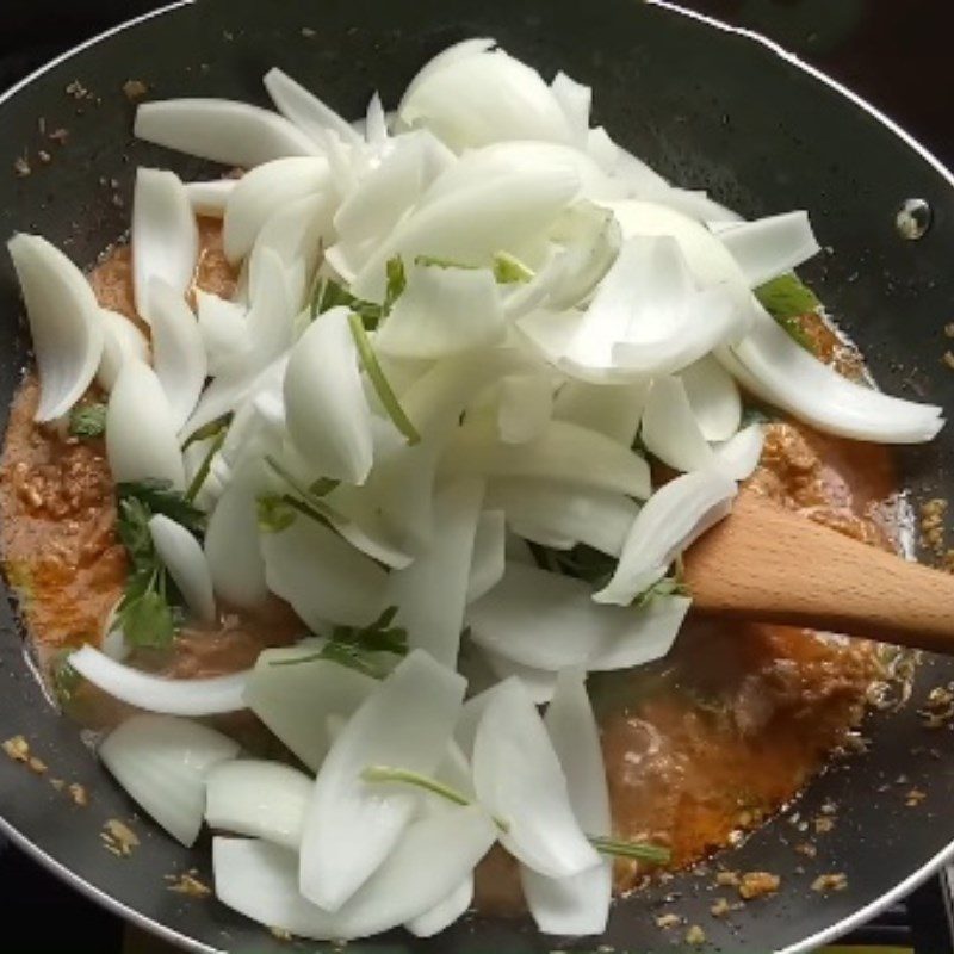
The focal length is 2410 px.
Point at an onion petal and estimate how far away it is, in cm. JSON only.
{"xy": [587, 806], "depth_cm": 63.4}
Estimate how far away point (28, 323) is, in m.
0.702
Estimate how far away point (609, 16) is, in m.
0.749
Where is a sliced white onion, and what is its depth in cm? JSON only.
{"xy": [382, 892], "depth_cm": 60.8}
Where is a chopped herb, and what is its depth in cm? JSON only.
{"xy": [147, 568], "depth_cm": 64.9}
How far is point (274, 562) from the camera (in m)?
0.627
